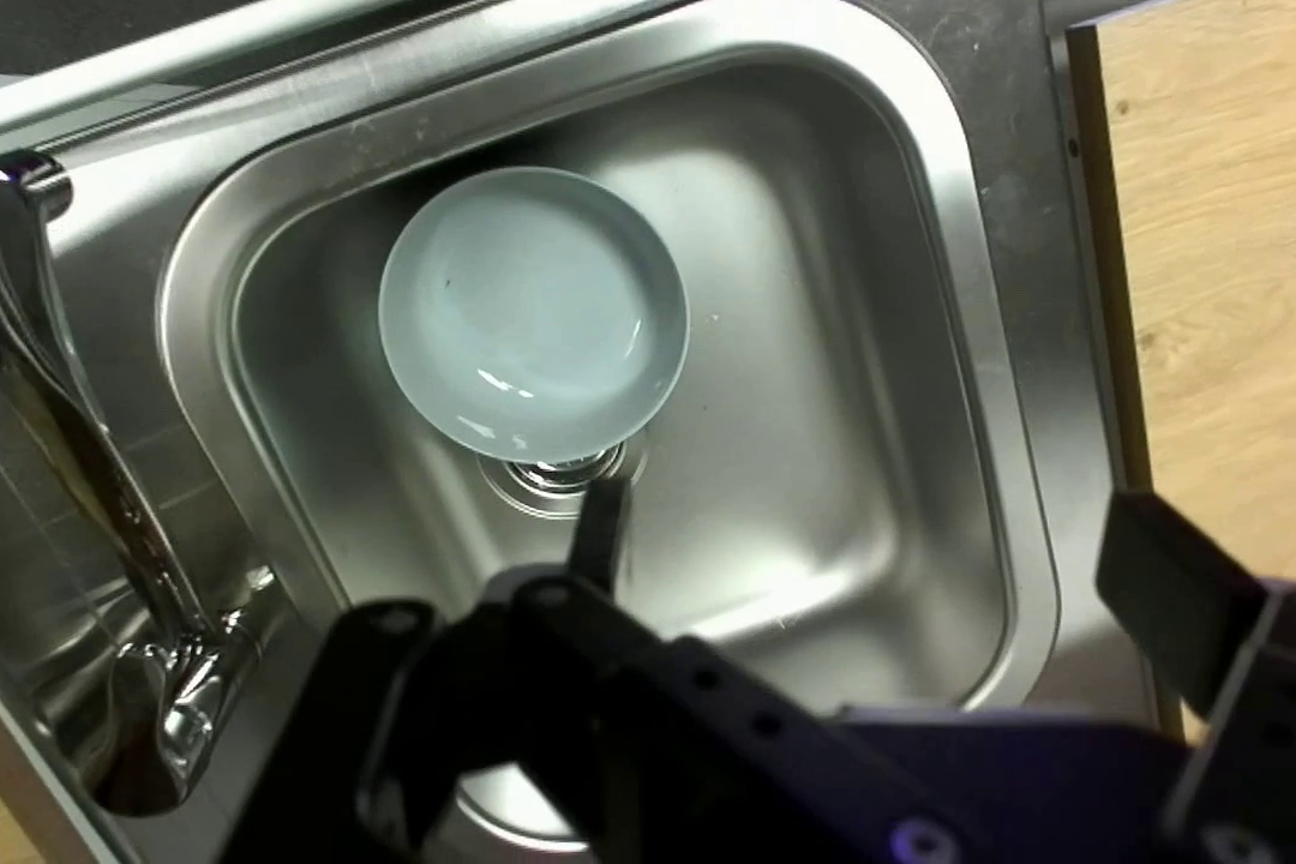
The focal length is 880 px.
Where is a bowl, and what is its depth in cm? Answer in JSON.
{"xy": [533, 313], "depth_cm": 55.9}
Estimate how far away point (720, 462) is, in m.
0.612
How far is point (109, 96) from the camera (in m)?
0.410
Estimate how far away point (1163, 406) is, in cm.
52.3
